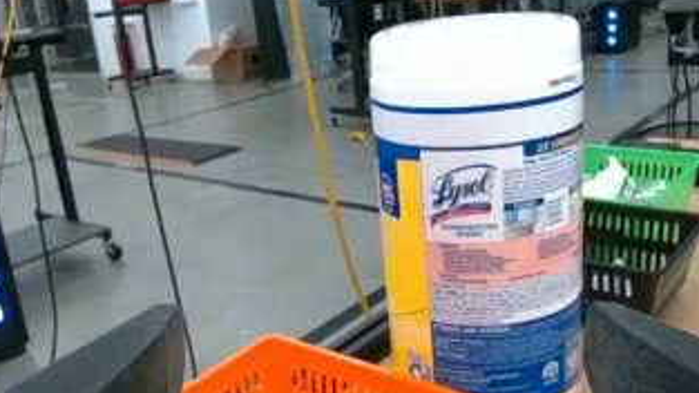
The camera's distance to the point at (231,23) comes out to 5.86 metres.
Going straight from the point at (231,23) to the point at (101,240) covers 3.42 metres.
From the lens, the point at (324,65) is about 5.23 metres away.
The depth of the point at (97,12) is 5.55 metres.
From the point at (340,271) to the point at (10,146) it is 2.38 metres.
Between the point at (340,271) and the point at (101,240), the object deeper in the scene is the point at (101,240).
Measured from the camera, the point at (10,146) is 3.86 metres away.
